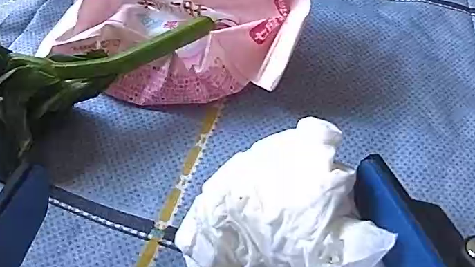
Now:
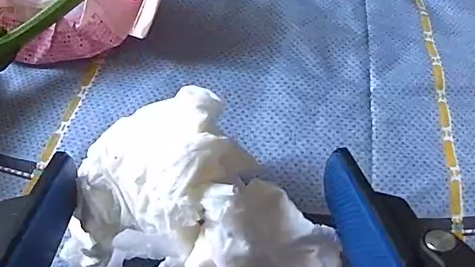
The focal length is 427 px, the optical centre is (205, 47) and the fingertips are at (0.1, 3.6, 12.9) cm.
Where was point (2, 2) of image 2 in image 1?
[108, 34]
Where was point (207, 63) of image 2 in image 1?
[336, 117]
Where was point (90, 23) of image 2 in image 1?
[211, 69]
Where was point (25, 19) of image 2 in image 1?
[130, 48]
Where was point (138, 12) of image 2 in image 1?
[265, 59]
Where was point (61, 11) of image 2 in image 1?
[171, 44]
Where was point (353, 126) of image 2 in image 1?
out of view
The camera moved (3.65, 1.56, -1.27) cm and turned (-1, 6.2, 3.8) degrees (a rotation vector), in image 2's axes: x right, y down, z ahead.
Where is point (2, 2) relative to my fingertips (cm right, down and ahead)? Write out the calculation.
Same point in image 1: (108, 34)
Lens distortion: too large to triangulate
Depth by eye ≈ 18.0 cm
Right of the camera ≈ -9.4 cm
Down from the camera ≈ -2.1 cm
From the fingertips = (right, down, depth) - fingertips = (-9.4, -2.1, 18.0) - (0.1, 3.6, 12.9) = (-9.5, -5.7, 5.1) cm
Would closing now pinch that exact spot? no
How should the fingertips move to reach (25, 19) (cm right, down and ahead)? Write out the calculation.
Same point in image 1: (130, 48)
Lens distortion: too large to triangulate
Depth by eye ≈ 18.3 cm
Right of the camera ≈ -8.3 cm
Down from the camera ≈ -1.3 cm
From the fingertips = (right, down, depth) - fingertips = (-8.3, -1.3, 18.3) - (0.1, 3.6, 12.9) = (-8.4, -4.9, 5.4) cm
Would closing now pinch that exact spot? no
